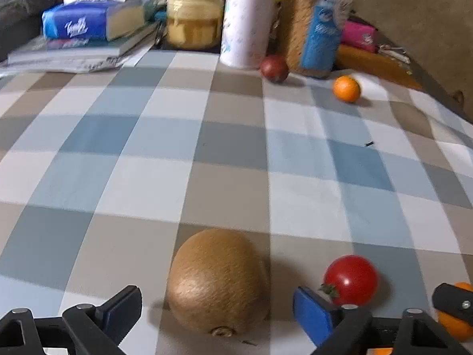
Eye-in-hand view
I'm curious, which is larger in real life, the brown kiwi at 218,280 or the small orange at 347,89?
brown kiwi
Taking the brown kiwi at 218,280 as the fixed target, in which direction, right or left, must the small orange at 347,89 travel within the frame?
left
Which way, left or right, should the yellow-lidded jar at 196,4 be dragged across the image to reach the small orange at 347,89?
right
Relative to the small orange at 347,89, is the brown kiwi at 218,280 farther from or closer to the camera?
closer
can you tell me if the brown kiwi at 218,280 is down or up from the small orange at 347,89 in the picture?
down
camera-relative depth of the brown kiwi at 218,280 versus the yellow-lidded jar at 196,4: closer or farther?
closer
